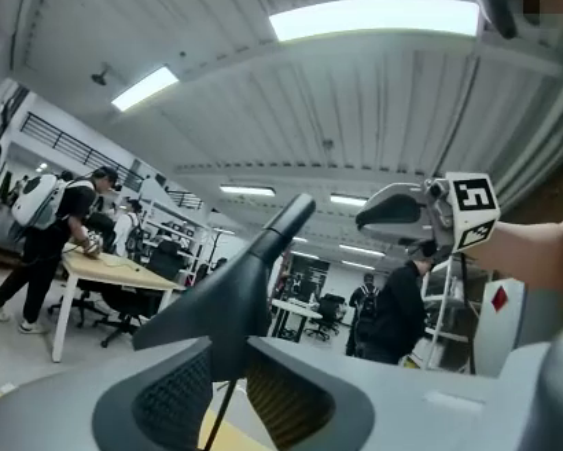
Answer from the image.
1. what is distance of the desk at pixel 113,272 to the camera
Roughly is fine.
1.2 m
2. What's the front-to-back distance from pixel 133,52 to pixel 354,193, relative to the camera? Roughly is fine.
2.1 m
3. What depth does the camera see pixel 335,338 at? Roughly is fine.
5.2 m
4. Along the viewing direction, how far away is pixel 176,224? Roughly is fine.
4.1 m
